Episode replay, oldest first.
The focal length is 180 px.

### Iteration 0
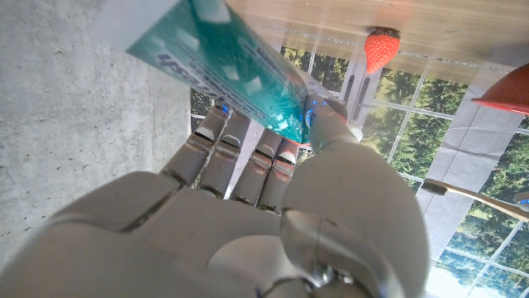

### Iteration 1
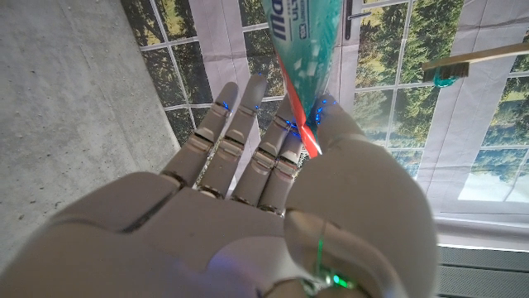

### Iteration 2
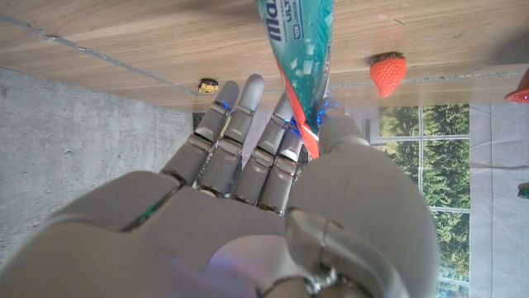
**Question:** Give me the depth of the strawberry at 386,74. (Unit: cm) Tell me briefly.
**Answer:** Depth: 23.7 centimetres.

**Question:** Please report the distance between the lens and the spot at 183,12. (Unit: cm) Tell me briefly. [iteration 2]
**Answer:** It's about 16.9 centimetres away.

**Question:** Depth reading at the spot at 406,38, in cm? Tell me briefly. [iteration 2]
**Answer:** The camera is 20.4 centimetres from the spot at 406,38.

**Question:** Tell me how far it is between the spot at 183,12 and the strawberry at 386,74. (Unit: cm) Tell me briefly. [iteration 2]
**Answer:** Around 24.2 centimetres, point to point.

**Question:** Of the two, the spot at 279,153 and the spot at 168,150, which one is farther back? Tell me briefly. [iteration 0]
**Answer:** I think the spot at 168,150.

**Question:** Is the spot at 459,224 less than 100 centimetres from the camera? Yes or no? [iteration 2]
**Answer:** yes

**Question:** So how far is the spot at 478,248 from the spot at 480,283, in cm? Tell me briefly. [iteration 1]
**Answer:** approx 64.2 centimetres

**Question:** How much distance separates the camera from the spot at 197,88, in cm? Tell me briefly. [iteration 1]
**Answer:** I'd say 66.7 centimetres.

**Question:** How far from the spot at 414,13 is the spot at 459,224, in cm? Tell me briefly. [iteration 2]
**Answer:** It comes to 63.9 centimetres.

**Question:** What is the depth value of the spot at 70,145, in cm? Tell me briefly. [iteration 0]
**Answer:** 47.1 centimetres, roughly.

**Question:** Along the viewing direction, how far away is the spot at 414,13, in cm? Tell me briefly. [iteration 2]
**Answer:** Looks like 16.6 centimetres.

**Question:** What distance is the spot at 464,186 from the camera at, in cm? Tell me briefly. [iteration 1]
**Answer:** 64.5 centimetres, roughly.

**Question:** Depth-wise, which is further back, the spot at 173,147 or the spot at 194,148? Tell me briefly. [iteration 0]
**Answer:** My answer is the spot at 173,147.

